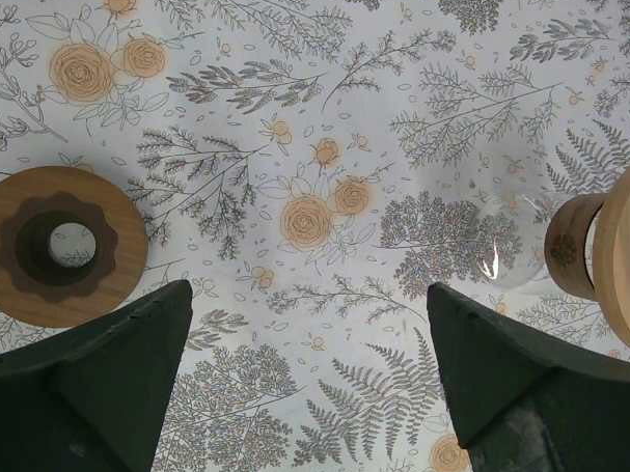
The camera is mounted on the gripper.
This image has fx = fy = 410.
What depth does the camera see pixel (258,112) at, in centimetres? A rough figure will do. Say it as you would aloud. -> twenty-nine centimetres
Report the point-to-point distance between pixel (39,309) and pixel (440,133). Measure in centimetres. A rough figure will do. Say it as you would aloud. -> thirty-one centimetres
How far from the camera would you say pixel (440,133) is, in centimetres? A rough figure will do. Say it as you would aloud. -> thirty-three centimetres
